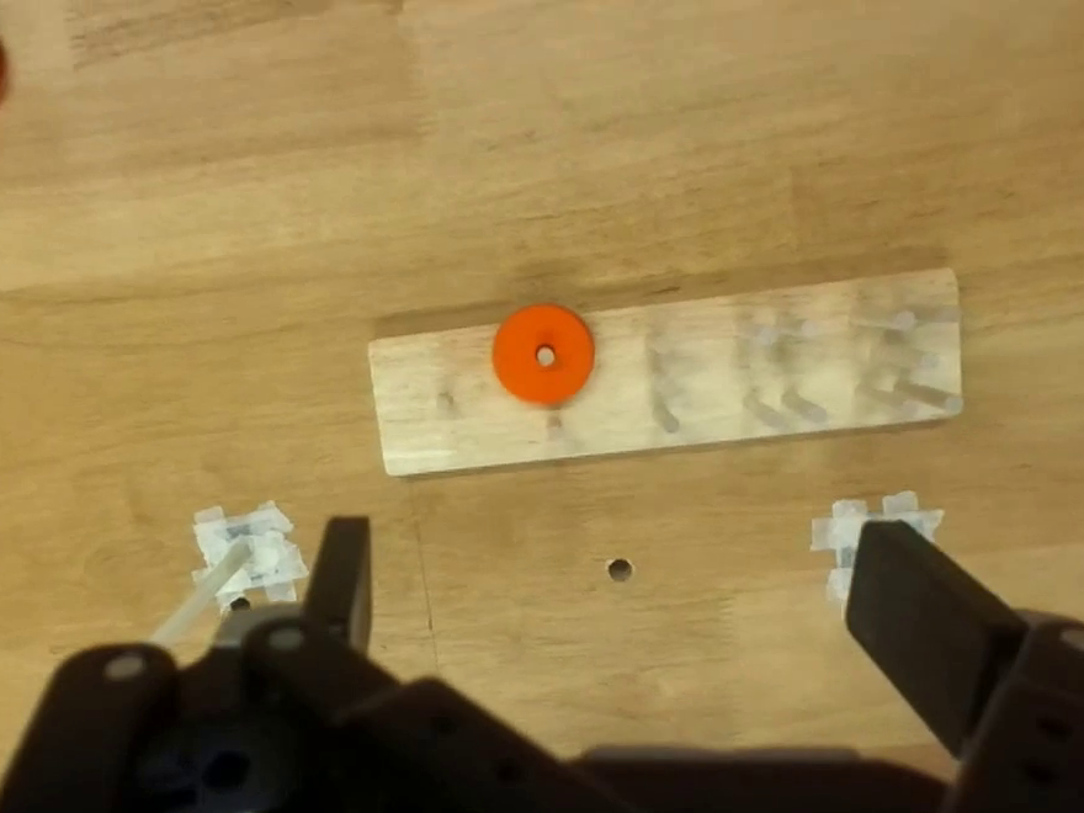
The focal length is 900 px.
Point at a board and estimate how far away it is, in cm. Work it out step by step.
Position in the image: (413, 424)
Edges: (375, 403), (962, 341)
Size in the image = √((962 − 375)² + (403 − 341)²) = 590 px
True size ≈ 21.7 cm
Depth = focal length × true size / size in the image = 900 × 21.7 / 590 = 33.1 cm
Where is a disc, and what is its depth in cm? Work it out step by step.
Position in the image: (567, 356)
Edges: (531, 404), (555, 305)
Size in the image = √((555 − 531)² + (404 − 305)²) = 102 px
True size ≈ 3.8 cm
Depth = focal length × true size / size in the image = 900 × 3.8 / 102 = 33.5 cm
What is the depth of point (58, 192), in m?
0.361
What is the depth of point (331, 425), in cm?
36.6
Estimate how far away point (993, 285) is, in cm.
33.3
